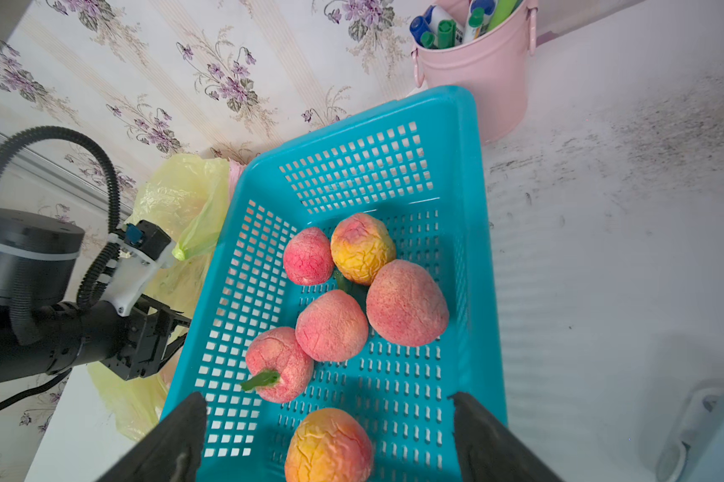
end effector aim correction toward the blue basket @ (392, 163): right by 3 inches; up by 1 inch
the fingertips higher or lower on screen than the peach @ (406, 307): lower
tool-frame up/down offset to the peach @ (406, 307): down by 2 inches
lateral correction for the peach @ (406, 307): right
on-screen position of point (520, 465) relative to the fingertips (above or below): below
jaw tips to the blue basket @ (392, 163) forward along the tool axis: 10 inches
